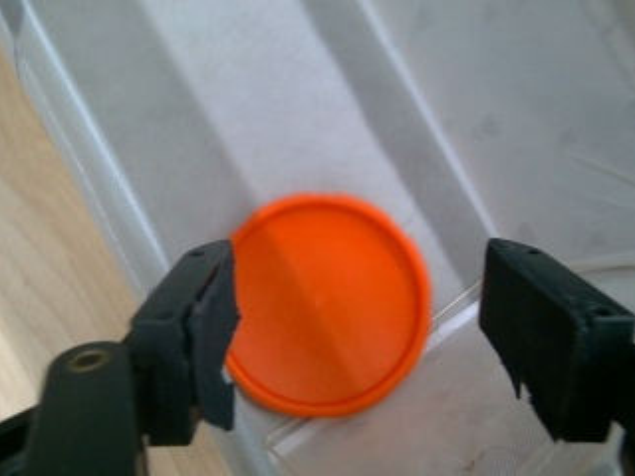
**depth of the orange disc at [330, 302]
Use cm.**
31.6 cm

**Estimate how far pixel [284, 407] lies from the orange disc at [330, 302] in the physical scene. Use cm.**
7.8 cm

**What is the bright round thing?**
An orange disc or lid

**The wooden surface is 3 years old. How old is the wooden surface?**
The wooden surface is 3 years old.

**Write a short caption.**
Orange disc between black gripper fingers

**Range to pixel [42, 54], in cm?**
11.5 cm

**What is the depth value of pixel [364, 62], in cm?**
37.1 cm

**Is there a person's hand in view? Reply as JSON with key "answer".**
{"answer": "no"}

